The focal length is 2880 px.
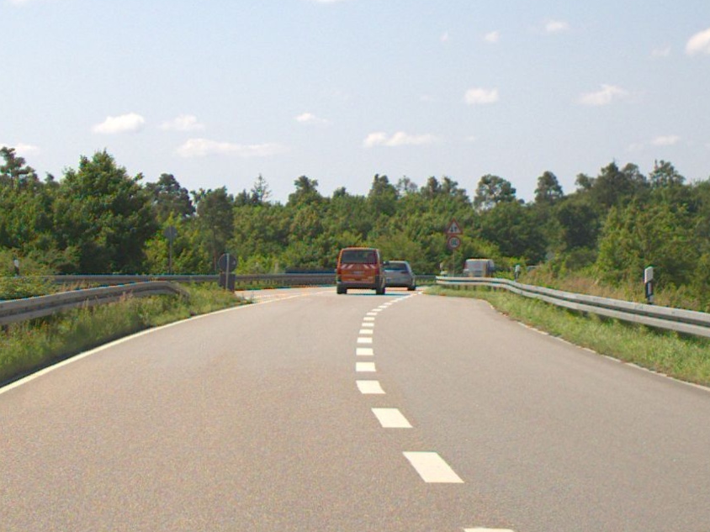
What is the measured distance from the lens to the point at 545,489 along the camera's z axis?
18.8 meters

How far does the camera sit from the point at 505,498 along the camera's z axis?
1806 cm

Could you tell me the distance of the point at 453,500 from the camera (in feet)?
58.4

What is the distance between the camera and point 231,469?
20003mm

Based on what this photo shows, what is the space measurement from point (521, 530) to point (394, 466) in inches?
183

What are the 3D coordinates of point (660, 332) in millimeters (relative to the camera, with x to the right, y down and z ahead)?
(4783, 1032, 45358)

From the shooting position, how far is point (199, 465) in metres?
20.5

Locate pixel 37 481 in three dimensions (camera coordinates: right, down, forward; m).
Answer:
(-2.08, 1.41, 18.88)

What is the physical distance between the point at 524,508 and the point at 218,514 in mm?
1943

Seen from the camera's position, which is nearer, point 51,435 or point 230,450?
point 230,450

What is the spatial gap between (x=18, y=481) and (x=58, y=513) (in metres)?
2.27

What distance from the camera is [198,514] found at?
16.6 m

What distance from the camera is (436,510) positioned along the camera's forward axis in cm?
1708

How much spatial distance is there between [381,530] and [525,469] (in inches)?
179

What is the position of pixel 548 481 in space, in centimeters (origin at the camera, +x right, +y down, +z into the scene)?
(130, 144, 1947)

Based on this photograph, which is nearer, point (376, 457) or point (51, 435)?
point (376, 457)

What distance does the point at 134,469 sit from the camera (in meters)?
19.9

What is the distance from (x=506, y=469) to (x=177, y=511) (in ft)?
13.0

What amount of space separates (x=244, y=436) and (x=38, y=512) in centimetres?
703

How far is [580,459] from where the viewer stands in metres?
21.3
